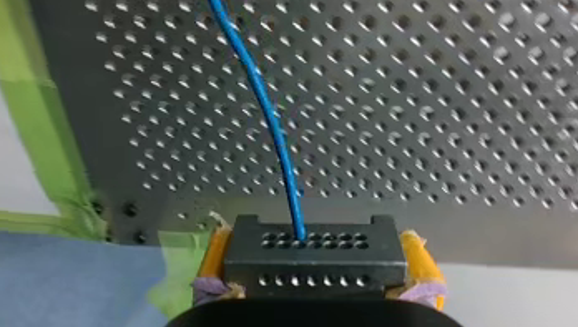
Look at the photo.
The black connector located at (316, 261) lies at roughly 11 cm from the camera.
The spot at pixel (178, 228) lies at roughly 42 cm from the camera.
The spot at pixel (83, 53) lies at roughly 34 cm from the camera.
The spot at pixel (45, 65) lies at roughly 35 cm from the camera.
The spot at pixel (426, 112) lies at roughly 33 cm from the camera.
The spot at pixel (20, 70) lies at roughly 35 cm from the camera.
